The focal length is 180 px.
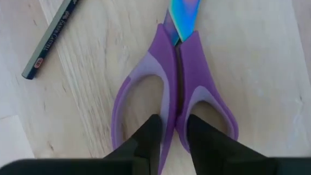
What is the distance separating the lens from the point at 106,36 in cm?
10.2

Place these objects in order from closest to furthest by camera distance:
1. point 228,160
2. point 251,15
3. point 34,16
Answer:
point 228,160, point 251,15, point 34,16

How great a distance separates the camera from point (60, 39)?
0.108 meters

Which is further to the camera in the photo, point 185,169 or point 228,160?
point 185,169

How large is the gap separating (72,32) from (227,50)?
9.0cm

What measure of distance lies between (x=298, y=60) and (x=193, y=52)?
0.053m

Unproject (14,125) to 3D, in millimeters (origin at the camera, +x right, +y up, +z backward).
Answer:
(-98, -26, -122)

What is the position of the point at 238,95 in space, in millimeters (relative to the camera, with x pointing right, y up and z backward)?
(45, -4, -94)

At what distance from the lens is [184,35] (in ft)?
0.292

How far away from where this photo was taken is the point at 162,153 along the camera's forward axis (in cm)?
10.0

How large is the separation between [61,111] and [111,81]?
0.133 ft

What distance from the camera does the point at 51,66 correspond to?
0.111 metres

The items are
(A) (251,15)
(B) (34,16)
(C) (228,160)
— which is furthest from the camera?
(B) (34,16)

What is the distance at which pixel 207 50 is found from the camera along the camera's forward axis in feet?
0.308

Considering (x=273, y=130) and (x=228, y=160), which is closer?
(x=228, y=160)

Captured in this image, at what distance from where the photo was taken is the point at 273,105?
92 mm

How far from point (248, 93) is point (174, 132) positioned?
0.046 metres

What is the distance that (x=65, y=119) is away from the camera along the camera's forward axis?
11.4cm

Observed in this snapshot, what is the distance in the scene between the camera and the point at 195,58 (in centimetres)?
9.0

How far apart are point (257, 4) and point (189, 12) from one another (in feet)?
0.112

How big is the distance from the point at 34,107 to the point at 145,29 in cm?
8.9

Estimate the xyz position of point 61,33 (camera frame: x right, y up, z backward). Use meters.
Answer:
(-0.057, 0.032, -0.107)

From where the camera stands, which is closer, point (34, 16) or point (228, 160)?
point (228, 160)
